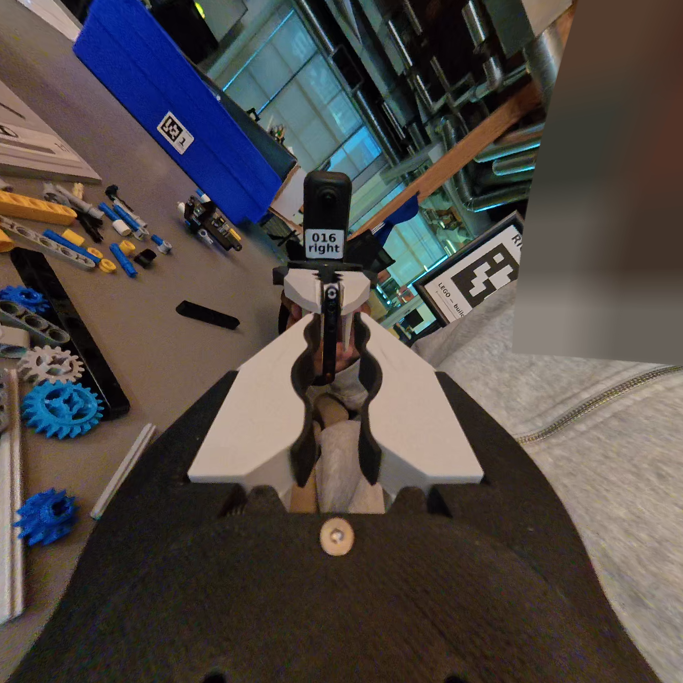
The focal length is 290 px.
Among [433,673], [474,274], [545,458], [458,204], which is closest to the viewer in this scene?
[433,673]

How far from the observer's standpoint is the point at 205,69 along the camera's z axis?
4.865 meters

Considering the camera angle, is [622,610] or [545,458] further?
[545,458]

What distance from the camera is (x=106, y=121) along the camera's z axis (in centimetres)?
30.8

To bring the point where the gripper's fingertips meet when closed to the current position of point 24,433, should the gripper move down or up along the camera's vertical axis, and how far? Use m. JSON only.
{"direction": "down", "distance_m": 0.044}

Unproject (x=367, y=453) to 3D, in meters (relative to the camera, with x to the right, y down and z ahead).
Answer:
(0.007, 0.030, 0.076)

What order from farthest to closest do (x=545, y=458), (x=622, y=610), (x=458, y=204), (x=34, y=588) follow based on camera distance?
(x=458, y=204)
(x=545, y=458)
(x=622, y=610)
(x=34, y=588)

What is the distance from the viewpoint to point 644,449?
16.7cm

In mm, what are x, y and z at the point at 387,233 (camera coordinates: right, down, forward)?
(433, -1019, 2696)

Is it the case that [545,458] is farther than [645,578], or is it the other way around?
[545,458]

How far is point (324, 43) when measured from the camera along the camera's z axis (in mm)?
4558

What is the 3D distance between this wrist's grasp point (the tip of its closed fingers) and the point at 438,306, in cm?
69.1

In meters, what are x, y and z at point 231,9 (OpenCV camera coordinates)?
(-1.603, -4.839, 4.171)

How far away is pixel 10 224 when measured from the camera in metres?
0.131

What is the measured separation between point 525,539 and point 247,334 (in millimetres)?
242

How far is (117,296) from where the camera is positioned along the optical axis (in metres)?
0.161

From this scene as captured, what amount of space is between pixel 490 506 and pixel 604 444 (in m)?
0.184

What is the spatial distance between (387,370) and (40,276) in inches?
5.92

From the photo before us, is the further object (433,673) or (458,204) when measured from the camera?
(458,204)

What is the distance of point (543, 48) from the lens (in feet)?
6.451

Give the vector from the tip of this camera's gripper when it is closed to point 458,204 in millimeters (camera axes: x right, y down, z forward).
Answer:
(1667, -1942, 3936)

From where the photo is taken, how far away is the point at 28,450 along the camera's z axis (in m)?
0.090

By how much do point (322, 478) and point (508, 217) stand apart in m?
0.796

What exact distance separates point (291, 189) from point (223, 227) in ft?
0.695

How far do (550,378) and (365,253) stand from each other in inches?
96.44

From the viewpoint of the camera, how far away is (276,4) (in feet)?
15.124

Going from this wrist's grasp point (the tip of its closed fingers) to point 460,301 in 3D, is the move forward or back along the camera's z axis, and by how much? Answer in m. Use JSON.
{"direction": "forward", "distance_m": 0.618}
